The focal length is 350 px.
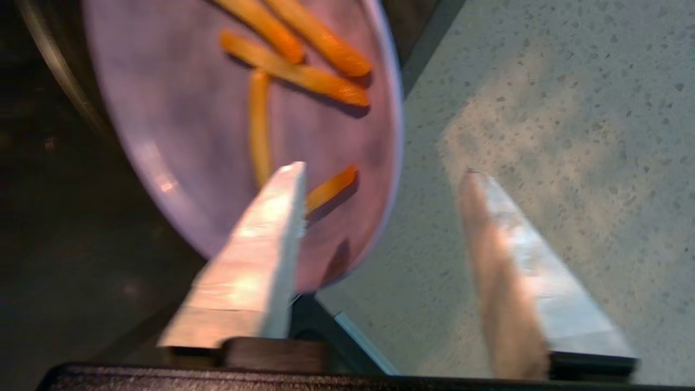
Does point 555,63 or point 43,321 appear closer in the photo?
point 555,63

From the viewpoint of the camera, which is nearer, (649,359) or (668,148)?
(668,148)

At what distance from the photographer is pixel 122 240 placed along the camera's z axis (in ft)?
0.90

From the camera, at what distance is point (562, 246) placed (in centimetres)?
19.0

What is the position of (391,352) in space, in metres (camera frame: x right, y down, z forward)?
(0.037, 0.137, 0.305)

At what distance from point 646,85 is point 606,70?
0.62 inches

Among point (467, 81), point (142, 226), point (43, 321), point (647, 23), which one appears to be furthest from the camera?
point (142, 226)

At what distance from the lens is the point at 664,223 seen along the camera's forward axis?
16.1cm

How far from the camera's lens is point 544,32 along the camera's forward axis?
0.15 meters

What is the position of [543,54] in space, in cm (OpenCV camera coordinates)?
(8.8, -6.4, 15.6)

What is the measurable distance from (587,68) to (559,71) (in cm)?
1.1

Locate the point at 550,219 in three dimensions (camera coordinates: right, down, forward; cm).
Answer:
(10.9, 1.2, 18.7)

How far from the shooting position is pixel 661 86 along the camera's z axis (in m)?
0.14

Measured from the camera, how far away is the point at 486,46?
167mm

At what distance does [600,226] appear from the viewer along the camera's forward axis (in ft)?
0.58

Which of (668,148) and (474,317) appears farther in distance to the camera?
(474,317)

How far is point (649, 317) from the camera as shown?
183 millimetres

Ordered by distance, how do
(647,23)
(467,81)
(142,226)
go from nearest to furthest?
1. (647,23)
2. (467,81)
3. (142,226)

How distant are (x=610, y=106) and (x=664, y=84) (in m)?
0.02

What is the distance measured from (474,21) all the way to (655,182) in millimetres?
110

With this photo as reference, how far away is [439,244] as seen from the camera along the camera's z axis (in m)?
0.23

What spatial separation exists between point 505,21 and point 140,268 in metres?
0.29

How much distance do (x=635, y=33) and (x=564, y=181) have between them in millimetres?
68
